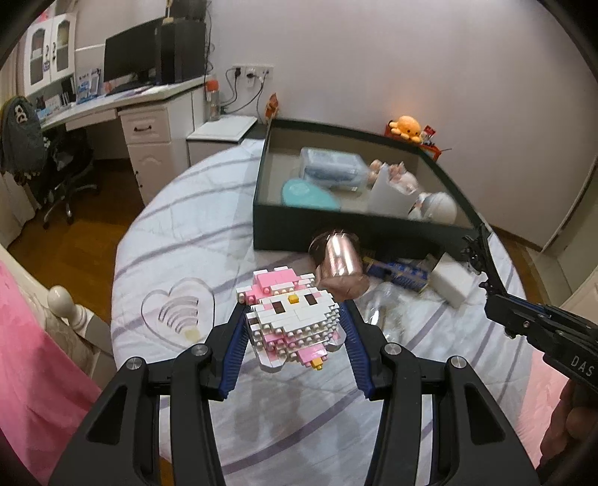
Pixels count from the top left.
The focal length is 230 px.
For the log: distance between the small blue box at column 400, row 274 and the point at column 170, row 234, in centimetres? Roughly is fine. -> 23 cm
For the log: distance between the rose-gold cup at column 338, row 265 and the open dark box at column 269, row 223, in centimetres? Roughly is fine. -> 7 cm
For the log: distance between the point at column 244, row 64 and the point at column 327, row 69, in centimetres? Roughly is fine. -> 48 cm
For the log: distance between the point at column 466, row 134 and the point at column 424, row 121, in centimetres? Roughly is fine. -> 36 cm
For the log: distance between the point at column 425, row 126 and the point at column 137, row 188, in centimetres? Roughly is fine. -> 201 cm
